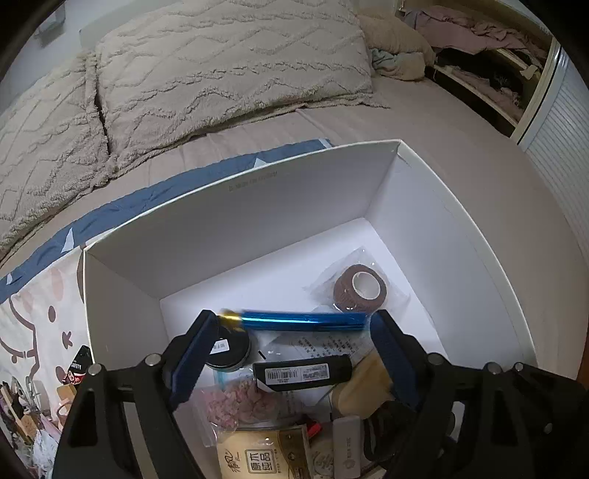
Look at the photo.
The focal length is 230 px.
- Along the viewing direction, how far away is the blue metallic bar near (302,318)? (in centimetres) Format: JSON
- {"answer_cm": 17.4}
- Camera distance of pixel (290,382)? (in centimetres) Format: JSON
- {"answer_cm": 15.0}
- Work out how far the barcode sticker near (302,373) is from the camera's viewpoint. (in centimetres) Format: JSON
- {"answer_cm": 15.6}
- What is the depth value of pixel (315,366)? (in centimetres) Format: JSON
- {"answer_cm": 16.0}
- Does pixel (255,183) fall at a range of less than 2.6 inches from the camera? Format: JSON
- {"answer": false}
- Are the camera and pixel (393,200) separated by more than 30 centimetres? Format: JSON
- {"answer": false}
